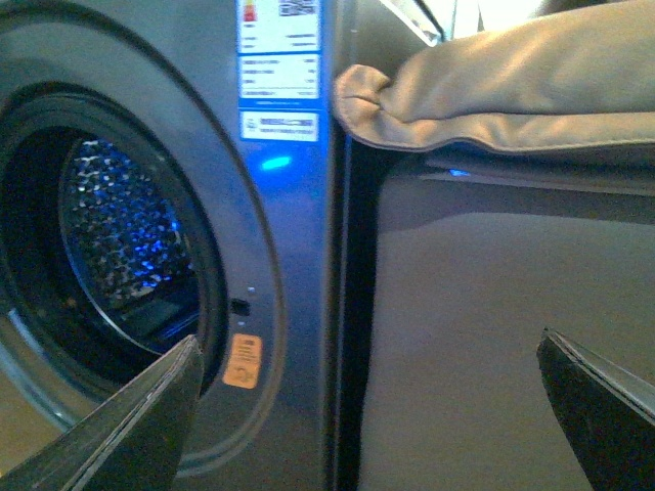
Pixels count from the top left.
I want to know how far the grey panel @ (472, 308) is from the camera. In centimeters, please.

30.2

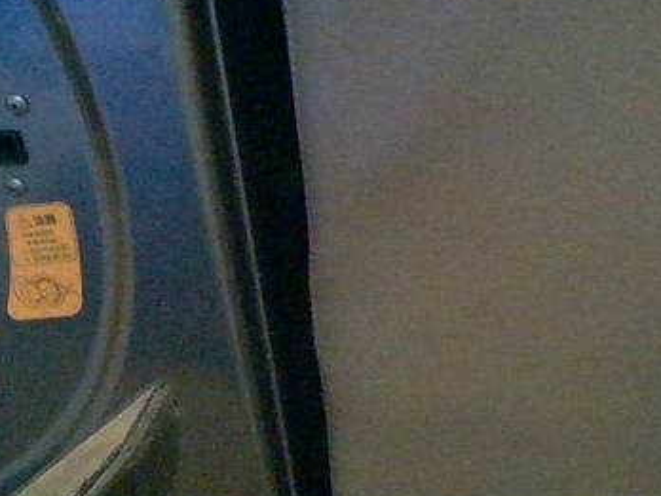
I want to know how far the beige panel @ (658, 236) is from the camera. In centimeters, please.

32.4

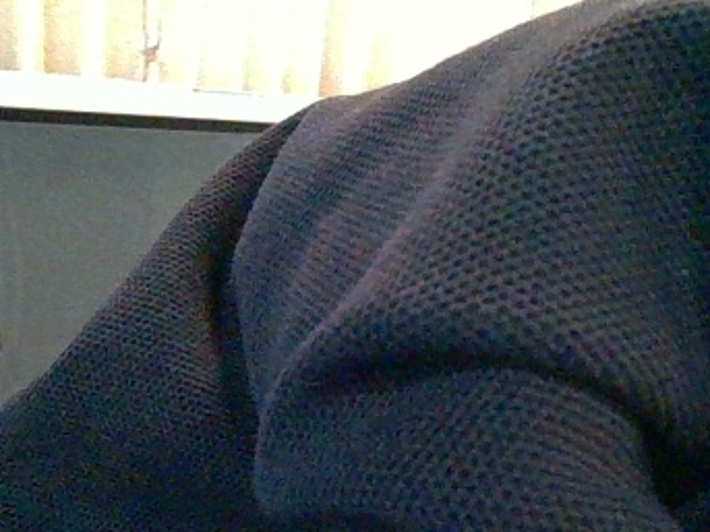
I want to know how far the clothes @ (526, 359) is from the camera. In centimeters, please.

6.1

